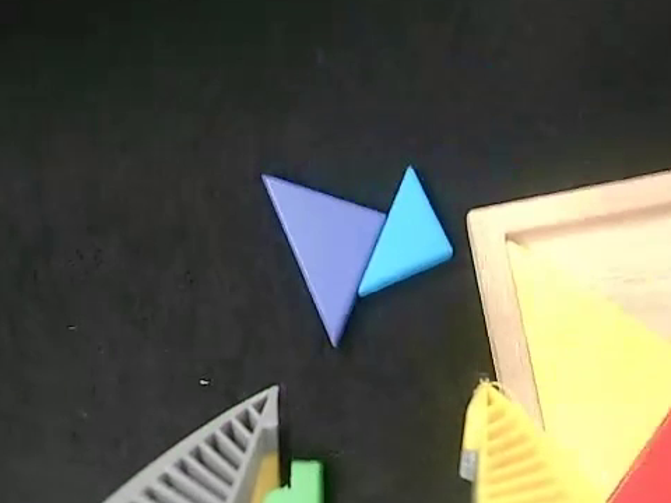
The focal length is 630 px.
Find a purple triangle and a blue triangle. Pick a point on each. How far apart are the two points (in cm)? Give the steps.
Purple triangle: pixel (330, 231), depth ≈ 21.5 cm
Blue triangle: pixel (411, 245), depth ≈ 21.1 cm
Offset in the image plane ≈ 2.7 cm
Depth offset = 21.5 - 21.1 = 0.4 cm
Distance = sqrt(offset in the image plane^2 + depth offset^2) = sqrt(2.7^2 + 0.4^2) = 2.7 cm
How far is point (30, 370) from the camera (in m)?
0.23
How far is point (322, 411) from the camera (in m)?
0.21
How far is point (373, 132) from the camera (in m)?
0.23
